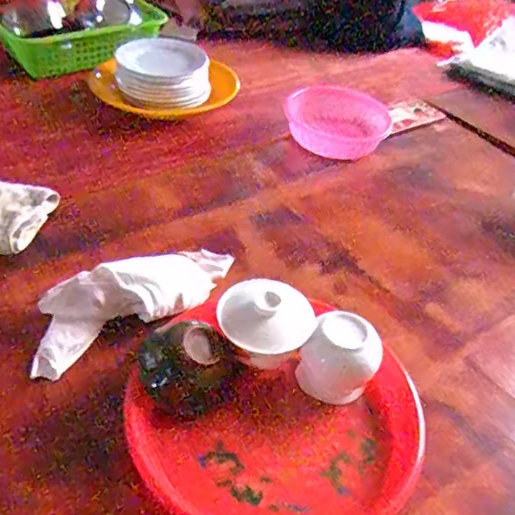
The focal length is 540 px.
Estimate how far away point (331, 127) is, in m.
0.881
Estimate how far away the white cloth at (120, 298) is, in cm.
55.9
